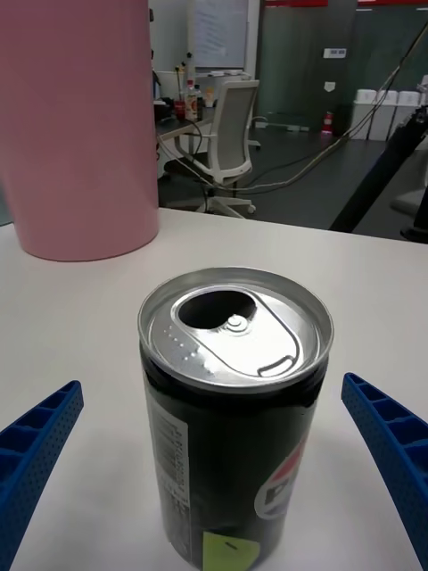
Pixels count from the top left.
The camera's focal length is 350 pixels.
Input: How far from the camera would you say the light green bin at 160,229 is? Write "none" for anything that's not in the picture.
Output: none
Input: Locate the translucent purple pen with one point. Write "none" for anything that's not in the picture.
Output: none
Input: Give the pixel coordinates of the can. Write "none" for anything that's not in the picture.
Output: 234,410
